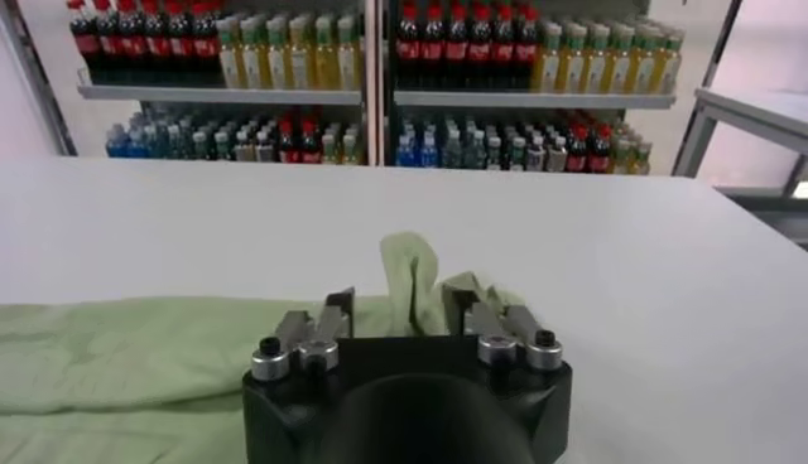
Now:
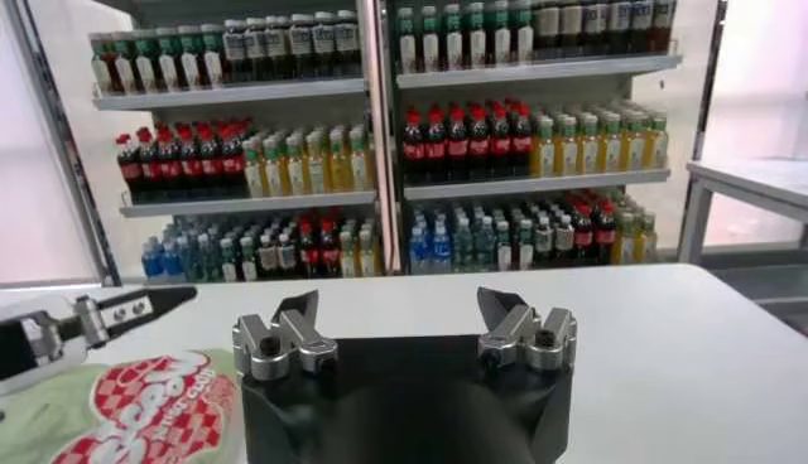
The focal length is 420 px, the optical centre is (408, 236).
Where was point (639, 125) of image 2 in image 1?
[652, 43]
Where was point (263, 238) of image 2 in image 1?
[239, 135]
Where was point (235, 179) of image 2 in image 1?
[208, 65]
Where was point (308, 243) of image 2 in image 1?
[288, 145]
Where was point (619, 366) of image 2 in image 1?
[612, 268]
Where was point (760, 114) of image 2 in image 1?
[777, 48]
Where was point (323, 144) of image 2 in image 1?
[308, 34]
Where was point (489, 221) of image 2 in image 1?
[481, 135]
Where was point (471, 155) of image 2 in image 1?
[469, 61]
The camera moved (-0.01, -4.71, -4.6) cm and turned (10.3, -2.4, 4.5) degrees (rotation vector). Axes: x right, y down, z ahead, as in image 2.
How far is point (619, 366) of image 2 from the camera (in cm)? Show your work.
Match in image 1: (612, 268)
Lens distortion: small
With the camera's turn undone = (612, 268) rotated by (-10.3, 2.4, -4.5) degrees = (645, 329)
Parallax in y = 329 - 366 = -37 px
Pixels from centre = 329 - 236 = 93 px
Depth = (focal length * move down - pixels from centre * move ahead) / parallax = (420 * (-4.71) - 93 * (-4.6)) / (-37) = (-1978.2 - (-427.8)) / (-37) = -1550.4 / (-37) = 41.9 cm
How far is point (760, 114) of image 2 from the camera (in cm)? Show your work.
Match in image 1: (777, 48)
Lens distortion: small
With the camera's turn undone = (777, 48) rotated by (-10.3, 2.4, -4.5) degrees = (770, 100)
Parallax in y = 100 - 114 = -14 px
Pixels from centre = 100 - 236 = -136 px
Depth = (focal length * move down - pixels from centre * move ahead) / parallax = (420 * (-4.71) - (-136) * (-4.6)) / (-14) = (-1978.2 - 625.6) / (-14) = -2603.8 / (-14) = 186.0 cm
